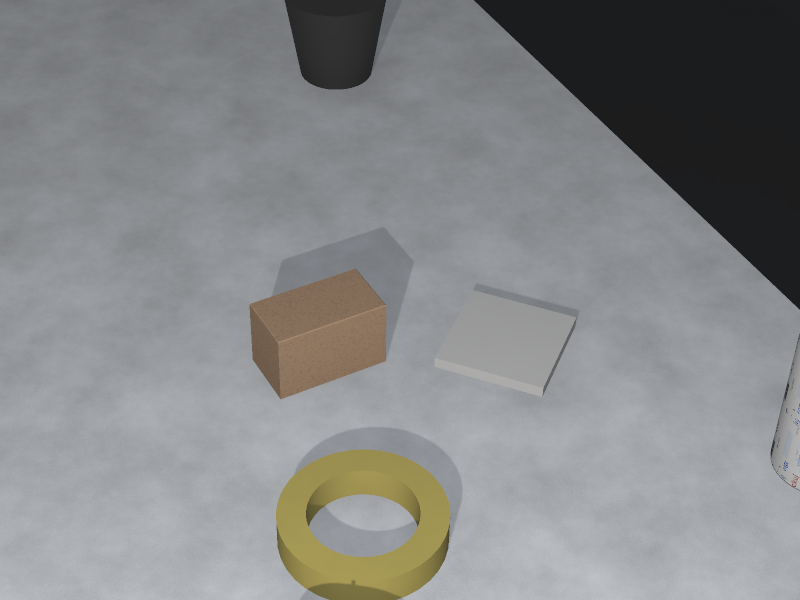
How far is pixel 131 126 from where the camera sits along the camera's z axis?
55.88 inches

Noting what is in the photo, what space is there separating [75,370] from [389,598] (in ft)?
1.04

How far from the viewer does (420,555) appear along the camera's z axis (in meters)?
1.02

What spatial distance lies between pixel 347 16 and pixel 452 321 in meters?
0.34

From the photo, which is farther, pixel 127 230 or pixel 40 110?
pixel 40 110

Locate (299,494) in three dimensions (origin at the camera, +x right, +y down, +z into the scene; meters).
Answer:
(-0.067, 0.130, 1.054)

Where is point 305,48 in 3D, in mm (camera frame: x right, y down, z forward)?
(-87, -231, 1445)

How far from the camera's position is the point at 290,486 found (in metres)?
1.06

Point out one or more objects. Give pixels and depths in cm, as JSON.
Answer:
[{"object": "box", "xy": [318, 333], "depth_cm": 113.4}]

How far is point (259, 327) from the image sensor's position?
1.15 m

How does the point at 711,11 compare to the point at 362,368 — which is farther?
the point at 711,11

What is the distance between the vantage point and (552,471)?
1106 millimetres

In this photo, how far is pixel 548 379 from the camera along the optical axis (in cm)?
116.9

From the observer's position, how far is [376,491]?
108.4 cm

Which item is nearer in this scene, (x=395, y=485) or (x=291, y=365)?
(x=395, y=485)

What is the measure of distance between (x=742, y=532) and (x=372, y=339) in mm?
300

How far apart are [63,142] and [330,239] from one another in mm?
276

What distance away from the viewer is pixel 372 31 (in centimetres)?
143.8
